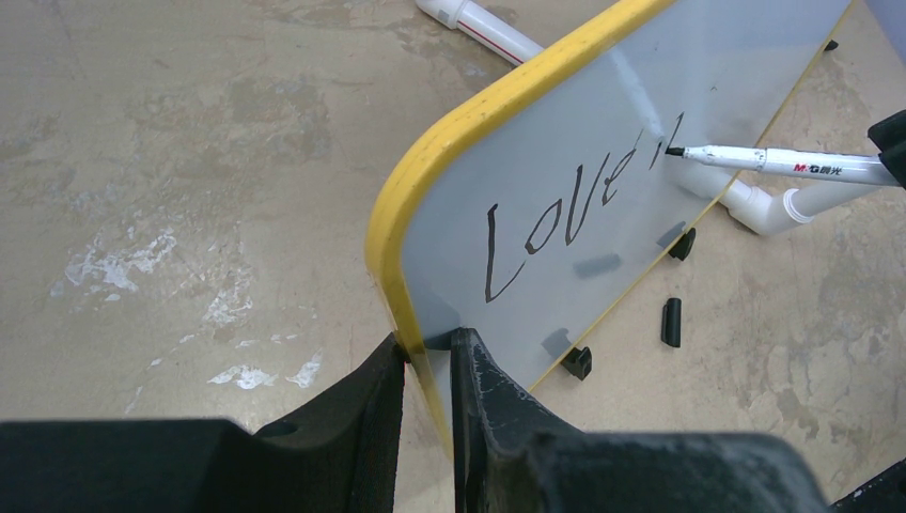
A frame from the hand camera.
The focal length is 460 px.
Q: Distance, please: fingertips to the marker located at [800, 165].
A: Approx. 0.150 m.
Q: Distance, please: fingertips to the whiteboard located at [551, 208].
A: Approx. 0.054 m.
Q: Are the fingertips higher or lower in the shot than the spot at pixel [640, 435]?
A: Higher.
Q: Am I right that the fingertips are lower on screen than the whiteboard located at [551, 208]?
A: Yes.
